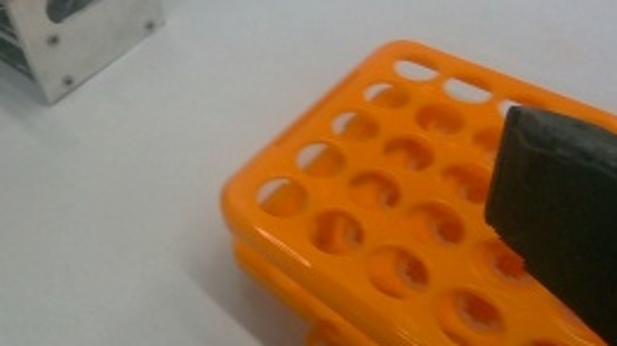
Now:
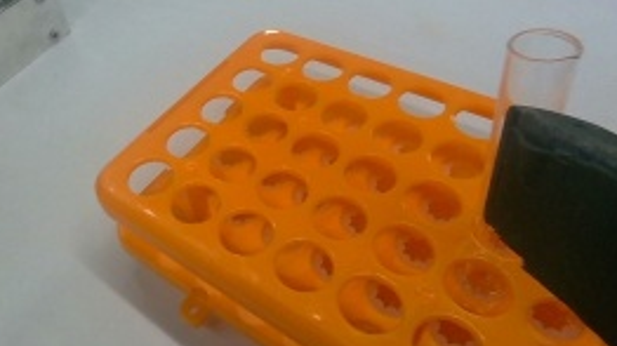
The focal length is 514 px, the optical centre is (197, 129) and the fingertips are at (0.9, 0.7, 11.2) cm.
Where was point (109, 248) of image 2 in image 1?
[219, 261]
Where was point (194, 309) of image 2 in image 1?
[320, 343]
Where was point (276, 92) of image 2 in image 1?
[415, 111]
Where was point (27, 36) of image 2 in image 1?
[124, 25]
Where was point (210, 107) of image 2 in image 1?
[341, 121]
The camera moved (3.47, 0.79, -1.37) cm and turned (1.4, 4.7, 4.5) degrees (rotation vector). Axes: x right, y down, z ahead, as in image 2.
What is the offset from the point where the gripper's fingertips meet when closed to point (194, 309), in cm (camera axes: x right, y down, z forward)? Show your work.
Same point in image 1: (320, 343)
Lens distortion: small
Corrected for the turn = (320, 343) rotated by (-1.4, -4.7, -4.5) degrees = (294, 345)
Disparity in x = 294 - 194 = 100 px
Pixels from centre = 294 - 197 = 97 px
Depth = (focal length * move right - pixels from centre * move ahead) / disparity = (514 * 3.47 - 97 * (-1.37)) / 100 = (1783.58 - (-132.89)) / 100 = 1916.47 / 100 = 19.2 cm
Right of the camera = (x - centre x) * depth / focal length = (194 - 197) * 19.2 / 514 = -0.1 cm
Down from the camera = (y - centre y) * depth / focal length = (309 - 129) * 19.2 / 514 = 6.7 cm
From the fingertips = (right, down, depth) - fingertips = (-0.1, 6.7, 19.2) - (0.9, 0.7, 11.2) = (-1.0, 6.0, 8.0) cm
Would closing now pinch that exact spot? no
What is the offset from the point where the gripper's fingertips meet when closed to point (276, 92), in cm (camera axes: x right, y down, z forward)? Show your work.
Same point in image 1: (415, 111)
Lens distortion: small
Corrected for the turn = (415, 111) rotated by (-1.4, -4.7, -4.5) degrees = (365, 109)
Disparity in x = 365 - 276 = 89 px
Pixels from centre = 365 - 197 = 168 px
Depth = (focal length * move right - pixels from centre * move ahead) / disparity = (514 * 3.47 - 168 * (-1.37)) / 89 = (1783.58 - (-230.16)) / 89 = 2013.74 / 89 = 22.6 cm
Right of the camera = (x - centre x) * depth / focal length = (276 - 197) * 22.6 / 514 = 3.5 cm
Down from the camera = (y - centre y) * depth / focal length = (92 - 129) * 22.6 / 514 = -1.6 cm
From the fingertips = (right, down, depth) - fingertips = (3.5, -1.6, 22.6) - (0.9, 0.7, 11.2) = (2.6, -2.3, 11.4) cm
Would closing now pinch that exact spot? no
